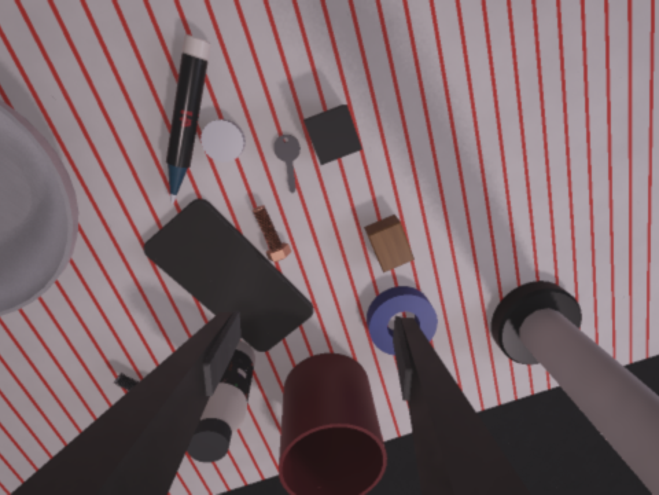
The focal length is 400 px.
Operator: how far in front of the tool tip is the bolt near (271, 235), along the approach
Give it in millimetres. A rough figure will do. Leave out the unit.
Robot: 196
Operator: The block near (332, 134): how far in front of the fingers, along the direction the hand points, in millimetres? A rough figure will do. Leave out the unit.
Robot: 180
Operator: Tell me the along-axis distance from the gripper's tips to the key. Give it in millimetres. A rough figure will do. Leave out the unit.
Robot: 207
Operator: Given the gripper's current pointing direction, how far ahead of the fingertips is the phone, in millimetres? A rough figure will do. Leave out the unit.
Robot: 198
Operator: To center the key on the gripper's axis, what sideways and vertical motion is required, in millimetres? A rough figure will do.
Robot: 41 to the left, then 38 up
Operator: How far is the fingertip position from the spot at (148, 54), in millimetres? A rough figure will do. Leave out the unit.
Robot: 264
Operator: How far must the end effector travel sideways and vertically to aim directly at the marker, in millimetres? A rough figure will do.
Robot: 109 to the left, then 73 up
